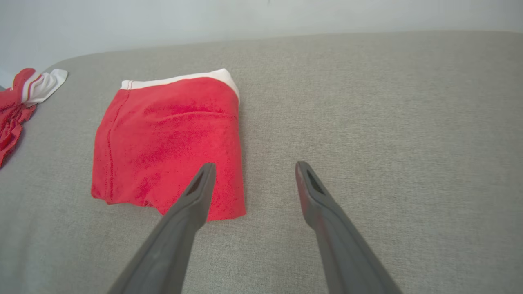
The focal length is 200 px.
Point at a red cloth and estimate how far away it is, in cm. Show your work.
Position in the image: (168, 132)
Opposite edges: (94, 154), (240, 147)
Size in the image = √((240 - 94)² + (154 - 147)²) = 146 px
Real size ≈ 15.7 cm
Distance from the camera = focal length × real size / size in the image = 200 × 15.7 / 146 = 21.5 cm
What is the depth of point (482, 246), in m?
0.157
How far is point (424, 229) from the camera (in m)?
0.170
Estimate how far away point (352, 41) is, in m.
0.302
